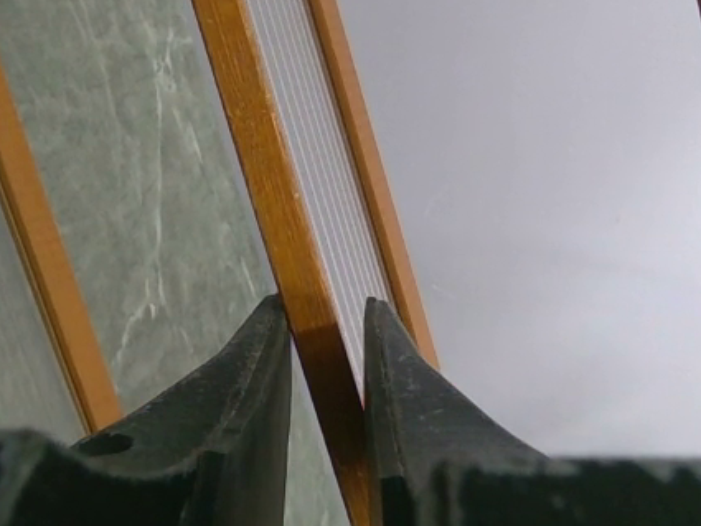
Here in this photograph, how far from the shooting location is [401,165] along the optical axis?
22.72 inches

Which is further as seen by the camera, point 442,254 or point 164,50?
point 442,254

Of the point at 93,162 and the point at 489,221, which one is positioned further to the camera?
the point at 489,221

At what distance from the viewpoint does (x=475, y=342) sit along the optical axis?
0.604m

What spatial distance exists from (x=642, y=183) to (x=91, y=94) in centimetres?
40.9

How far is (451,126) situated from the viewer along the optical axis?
565mm

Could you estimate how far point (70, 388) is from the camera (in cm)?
30.7

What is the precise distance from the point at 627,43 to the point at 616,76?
0.026m

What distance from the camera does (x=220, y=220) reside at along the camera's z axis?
530mm

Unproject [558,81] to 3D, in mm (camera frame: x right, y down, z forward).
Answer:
(162, -142, 545)

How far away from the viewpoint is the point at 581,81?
54.3 centimetres

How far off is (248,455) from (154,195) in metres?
0.384

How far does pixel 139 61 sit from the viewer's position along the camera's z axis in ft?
1.510

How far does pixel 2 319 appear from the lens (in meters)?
0.285

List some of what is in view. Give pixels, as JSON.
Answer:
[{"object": "shelf", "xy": [228, 60]}]

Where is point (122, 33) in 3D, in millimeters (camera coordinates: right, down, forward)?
(-144, -145, 445)

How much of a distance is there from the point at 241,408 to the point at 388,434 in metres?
0.019

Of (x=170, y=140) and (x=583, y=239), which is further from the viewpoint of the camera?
(x=583, y=239)
